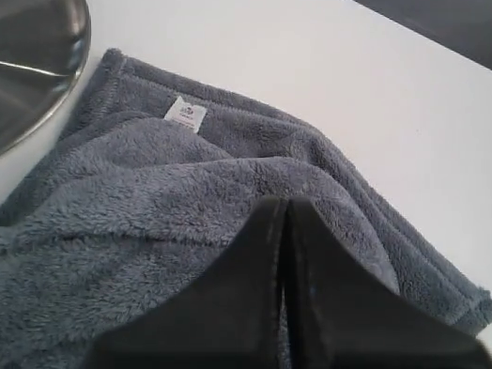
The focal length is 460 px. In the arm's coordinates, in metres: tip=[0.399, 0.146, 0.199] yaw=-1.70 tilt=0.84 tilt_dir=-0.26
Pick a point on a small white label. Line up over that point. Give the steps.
Small white label: at (184, 115)
Where the gripper would land: (225, 322)
Offset right in the image: about -0.042 m
Offset up in the image: about 0.154 m
Image right, in the arm's axes = (cos(yaw), sin(yaw)) = (cos(-1.70), sin(-1.70)) = (-0.129, -0.992)
Image up, in the arm's axes = (-sin(yaw), cos(yaw)) = (0.992, -0.129)
Move = offset right * image right + offset up * image up = -0.042 * (-0.129, -0.992) + 0.154 * (0.992, -0.129) = (0.158, 0.022) m
Target = tip + move = (0.399, 0.146) + (0.158, 0.022) = (0.557, 0.168) m
Distance to move = sqrt(0.158^2 + 0.022^2) = 0.160 m
Lined up to begin with (within 0.02 m)? 0.160 >= 0.02, so no
